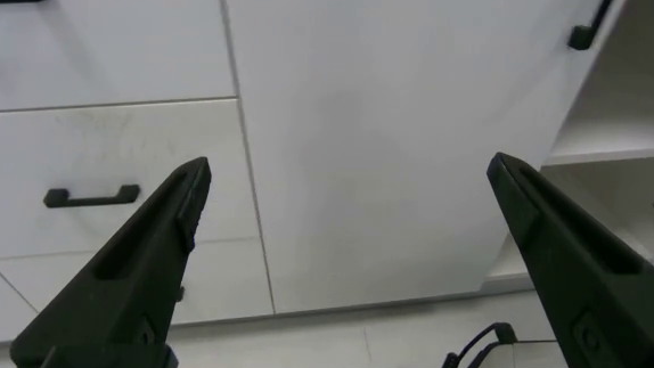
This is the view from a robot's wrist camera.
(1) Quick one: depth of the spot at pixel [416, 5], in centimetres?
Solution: 35.3
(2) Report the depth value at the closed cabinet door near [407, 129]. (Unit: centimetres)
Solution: 44.3
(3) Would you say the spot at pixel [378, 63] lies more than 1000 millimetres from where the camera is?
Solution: no
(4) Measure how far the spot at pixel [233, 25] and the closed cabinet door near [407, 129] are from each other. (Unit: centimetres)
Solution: 22.2
